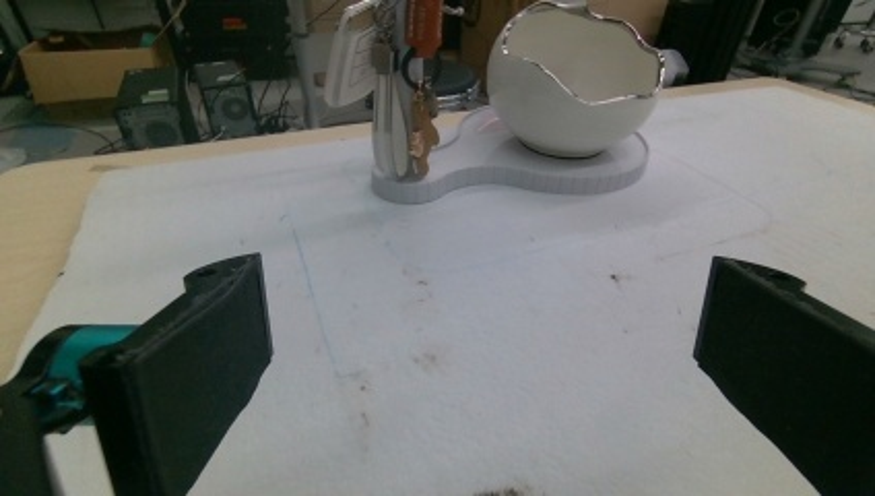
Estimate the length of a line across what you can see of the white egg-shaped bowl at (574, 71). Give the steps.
Real size ≈ 12.7 cm
Edges: (493, 53), (651, 113)
Size in the image = √((651 − 493)² + (113 − 53)²) = 169 px
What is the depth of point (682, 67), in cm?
221.5
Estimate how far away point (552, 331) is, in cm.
23.4
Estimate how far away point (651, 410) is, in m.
0.20
